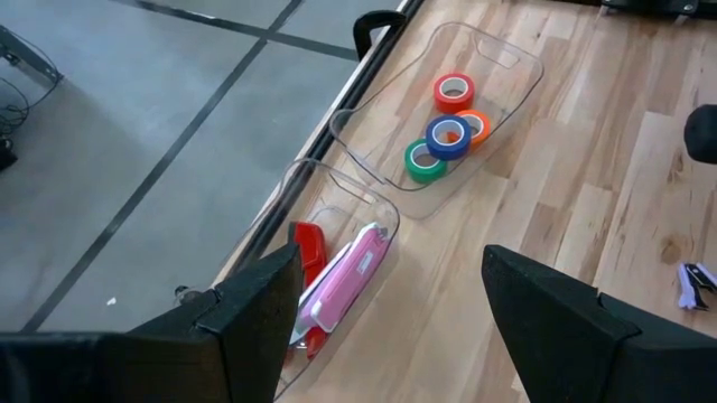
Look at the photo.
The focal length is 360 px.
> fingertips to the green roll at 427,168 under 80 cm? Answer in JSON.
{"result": true}
